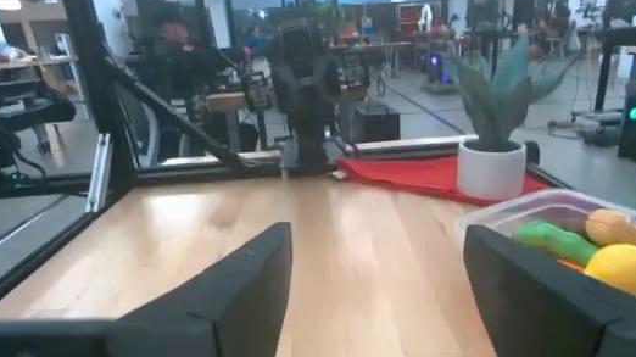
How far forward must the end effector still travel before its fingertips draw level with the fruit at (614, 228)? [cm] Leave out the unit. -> 23
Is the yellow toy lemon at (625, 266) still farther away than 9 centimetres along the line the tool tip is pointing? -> yes
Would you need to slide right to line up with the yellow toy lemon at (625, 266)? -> yes
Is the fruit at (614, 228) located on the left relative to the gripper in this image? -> no
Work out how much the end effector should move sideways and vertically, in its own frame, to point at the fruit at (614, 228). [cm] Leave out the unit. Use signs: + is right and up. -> (24, -11)
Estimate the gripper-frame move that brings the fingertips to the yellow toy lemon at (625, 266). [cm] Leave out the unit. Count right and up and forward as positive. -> (22, -12, 18)
